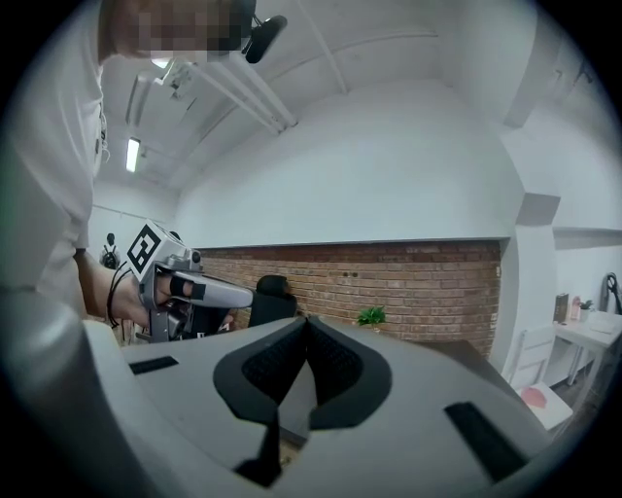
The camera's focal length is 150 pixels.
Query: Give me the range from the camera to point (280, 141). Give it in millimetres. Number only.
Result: 1440
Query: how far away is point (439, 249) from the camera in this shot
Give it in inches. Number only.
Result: 31.7
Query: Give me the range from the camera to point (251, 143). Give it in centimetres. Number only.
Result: 172.0
